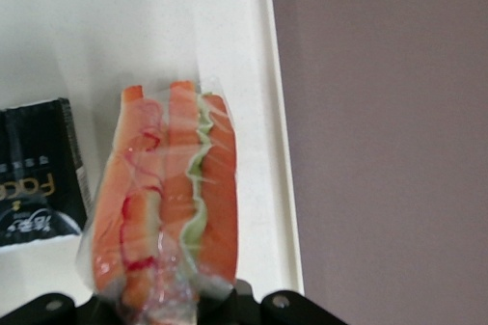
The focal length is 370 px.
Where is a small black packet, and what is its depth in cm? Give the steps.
Pixel: (21, 154)
Endpoints: (10, 108), (38, 239)
Size in the image = sqrt((38 - 10)**2 + (239 - 108)**2) = 134 px
Actual size ~ 6.8 cm
Depth = focal length * actual size / size in the image = 370 * 6.8 / 134 = 18.8 cm
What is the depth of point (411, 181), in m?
0.245
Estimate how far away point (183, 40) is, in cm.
21.8
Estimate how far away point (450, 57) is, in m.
0.242
